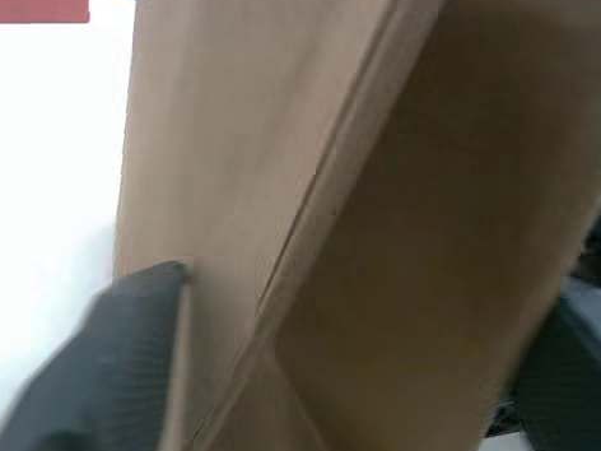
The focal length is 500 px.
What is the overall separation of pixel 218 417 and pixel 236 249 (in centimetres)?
2.7

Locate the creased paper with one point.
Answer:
(377,249)

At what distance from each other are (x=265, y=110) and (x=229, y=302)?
3.0cm

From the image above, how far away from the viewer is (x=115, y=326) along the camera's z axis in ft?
0.221

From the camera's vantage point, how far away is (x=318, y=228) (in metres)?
0.062

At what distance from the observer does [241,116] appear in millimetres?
84

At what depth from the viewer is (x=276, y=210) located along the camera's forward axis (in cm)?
6.6

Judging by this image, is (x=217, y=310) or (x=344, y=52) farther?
(x=217, y=310)

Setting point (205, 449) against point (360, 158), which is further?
point (205, 449)

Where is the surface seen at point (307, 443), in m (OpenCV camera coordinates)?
(0.001, 0.053, 0.120)

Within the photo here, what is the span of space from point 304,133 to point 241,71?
0.029 metres

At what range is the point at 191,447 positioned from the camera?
3.30 inches

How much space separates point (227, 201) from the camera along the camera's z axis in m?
0.086

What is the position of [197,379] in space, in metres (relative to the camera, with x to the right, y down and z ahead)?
(-0.018, 0.027, 0.085)

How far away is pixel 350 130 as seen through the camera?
0.187 ft

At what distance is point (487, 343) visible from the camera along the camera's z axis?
0.252 ft

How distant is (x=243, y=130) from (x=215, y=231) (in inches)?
0.74

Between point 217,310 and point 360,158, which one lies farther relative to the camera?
point 217,310
